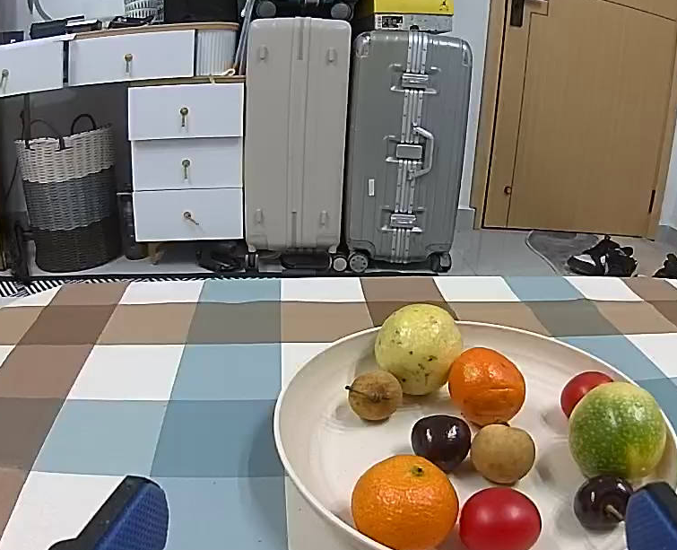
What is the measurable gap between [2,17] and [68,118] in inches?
25.52

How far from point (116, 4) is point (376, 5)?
1.083 metres

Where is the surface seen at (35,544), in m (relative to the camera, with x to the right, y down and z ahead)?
(-0.153, 0.126, 0.218)

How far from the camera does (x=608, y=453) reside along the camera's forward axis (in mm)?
244

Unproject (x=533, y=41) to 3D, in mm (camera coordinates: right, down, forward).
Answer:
(817, -1035, 2148)

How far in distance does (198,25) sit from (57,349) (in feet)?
4.849

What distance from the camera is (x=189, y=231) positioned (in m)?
1.877

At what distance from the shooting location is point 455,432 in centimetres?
27.3

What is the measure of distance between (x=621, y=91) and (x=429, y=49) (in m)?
1.238

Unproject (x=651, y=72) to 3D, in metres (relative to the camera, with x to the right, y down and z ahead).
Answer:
(1.450, -1.004, 2.194)

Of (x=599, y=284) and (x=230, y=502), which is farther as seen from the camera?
(x=599, y=284)

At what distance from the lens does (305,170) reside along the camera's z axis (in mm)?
1778

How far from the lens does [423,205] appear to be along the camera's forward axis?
1.768 meters

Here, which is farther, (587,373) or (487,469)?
(587,373)

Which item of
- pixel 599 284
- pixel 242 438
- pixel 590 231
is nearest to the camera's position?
pixel 242 438

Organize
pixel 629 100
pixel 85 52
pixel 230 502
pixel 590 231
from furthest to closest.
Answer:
1. pixel 590 231
2. pixel 629 100
3. pixel 85 52
4. pixel 230 502

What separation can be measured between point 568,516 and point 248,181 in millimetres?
1668

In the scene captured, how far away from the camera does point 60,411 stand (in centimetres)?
32.6

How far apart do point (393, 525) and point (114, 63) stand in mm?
1768

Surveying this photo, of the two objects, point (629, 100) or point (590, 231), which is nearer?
point (629, 100)

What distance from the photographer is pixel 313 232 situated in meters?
1.857

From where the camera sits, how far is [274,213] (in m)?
1.839

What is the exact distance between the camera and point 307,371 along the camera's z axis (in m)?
0.328
